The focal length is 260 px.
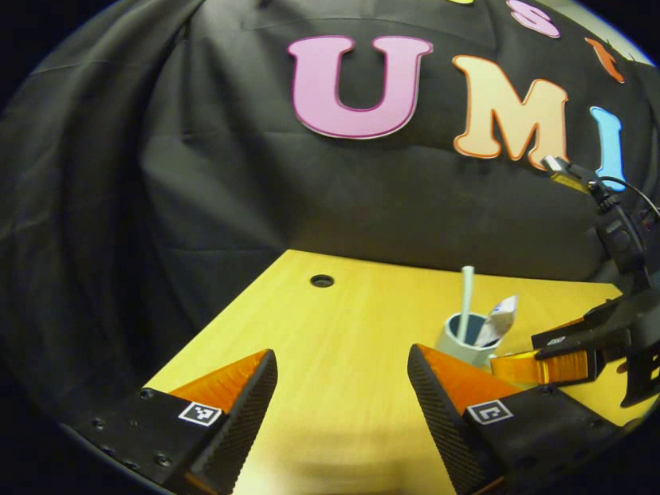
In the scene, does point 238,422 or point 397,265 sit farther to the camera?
point 397,265

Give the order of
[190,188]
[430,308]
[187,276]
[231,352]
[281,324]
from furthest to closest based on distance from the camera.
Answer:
[187,276]
[190,188]
[430,308]
[281,324]
[231,352]

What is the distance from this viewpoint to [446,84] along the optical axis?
40.0 centimetres

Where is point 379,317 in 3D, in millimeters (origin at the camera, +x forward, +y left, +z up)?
(429, -87, -141)

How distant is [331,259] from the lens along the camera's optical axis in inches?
24.76

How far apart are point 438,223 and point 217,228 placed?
54.3cm

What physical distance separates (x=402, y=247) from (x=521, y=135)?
443mm

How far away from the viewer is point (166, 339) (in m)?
0.652

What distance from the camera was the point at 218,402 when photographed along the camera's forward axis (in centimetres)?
8.0

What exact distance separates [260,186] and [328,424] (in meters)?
0.546

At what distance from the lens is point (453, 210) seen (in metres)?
0.537

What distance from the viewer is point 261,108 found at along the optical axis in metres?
0.481

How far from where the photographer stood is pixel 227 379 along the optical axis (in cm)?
10.2

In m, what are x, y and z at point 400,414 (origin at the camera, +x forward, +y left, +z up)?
(0.241, -0.082, -0.233)

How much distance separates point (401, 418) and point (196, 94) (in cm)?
81.5

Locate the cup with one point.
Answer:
[458,347]

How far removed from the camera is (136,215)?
0.531 meters

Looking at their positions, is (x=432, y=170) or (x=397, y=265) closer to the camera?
(x=432, y=170)
